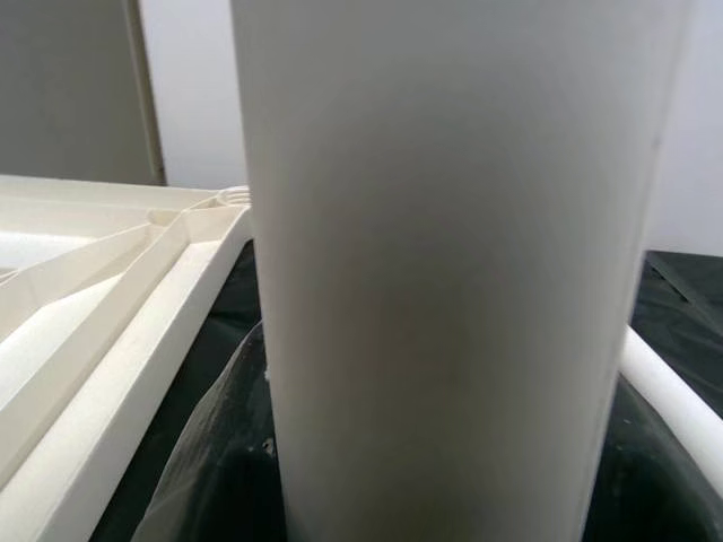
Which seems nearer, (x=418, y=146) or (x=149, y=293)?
(x=418, y=146)

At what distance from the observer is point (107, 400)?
23.2 centimetres

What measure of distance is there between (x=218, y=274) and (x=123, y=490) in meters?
0.171

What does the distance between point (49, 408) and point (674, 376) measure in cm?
35.2

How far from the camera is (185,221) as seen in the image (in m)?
0.419

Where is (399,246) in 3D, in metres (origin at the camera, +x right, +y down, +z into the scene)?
(0.004, -0.002, 0.052)

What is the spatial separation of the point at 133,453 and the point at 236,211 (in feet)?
0.838

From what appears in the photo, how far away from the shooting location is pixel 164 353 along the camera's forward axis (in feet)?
0.855

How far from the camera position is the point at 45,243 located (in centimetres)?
39.8

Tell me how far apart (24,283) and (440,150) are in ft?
1.174

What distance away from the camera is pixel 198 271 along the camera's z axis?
1.209ft

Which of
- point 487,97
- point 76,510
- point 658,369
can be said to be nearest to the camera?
point 487,97

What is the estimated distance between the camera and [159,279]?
1.201 ft

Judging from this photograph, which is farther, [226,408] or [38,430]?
[38,430]

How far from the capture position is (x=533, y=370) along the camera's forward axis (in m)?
0.058

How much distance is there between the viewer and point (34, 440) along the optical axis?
211mm

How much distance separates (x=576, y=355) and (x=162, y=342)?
0.818ft

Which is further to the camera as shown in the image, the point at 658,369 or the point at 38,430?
the point at 658,369

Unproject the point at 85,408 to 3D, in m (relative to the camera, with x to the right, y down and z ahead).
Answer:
(-0.138, 0.072, 0.228)

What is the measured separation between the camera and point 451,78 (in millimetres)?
46

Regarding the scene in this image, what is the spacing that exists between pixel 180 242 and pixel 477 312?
39.0 cm

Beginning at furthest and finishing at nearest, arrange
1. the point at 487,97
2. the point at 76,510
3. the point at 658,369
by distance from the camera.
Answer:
the point at 658,369, the point at 76,510, the point at 487,97

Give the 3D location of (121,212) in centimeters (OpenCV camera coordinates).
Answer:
(-22.1, -4.8, 42.2)
